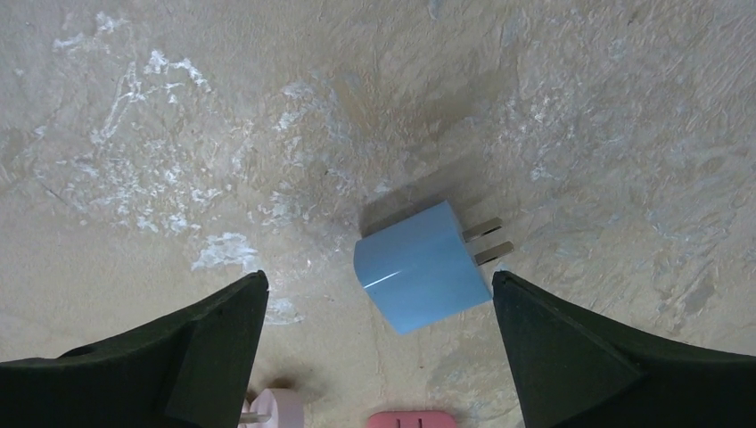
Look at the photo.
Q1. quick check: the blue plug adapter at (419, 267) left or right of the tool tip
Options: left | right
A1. right

